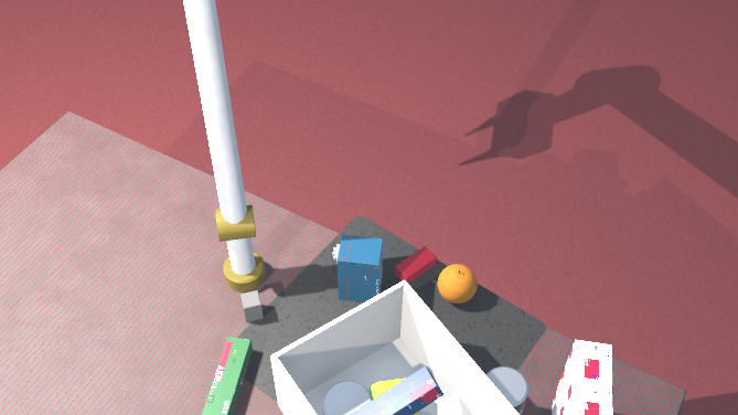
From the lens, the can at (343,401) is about 1.45 metres away.
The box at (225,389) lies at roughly 1.46 metres from the camera.
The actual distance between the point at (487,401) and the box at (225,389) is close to 0.44 metres.
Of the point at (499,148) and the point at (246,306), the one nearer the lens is the point at (246,306).
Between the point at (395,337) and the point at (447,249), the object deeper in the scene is the point at (447,249).
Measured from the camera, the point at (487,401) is 1.35 metres away.
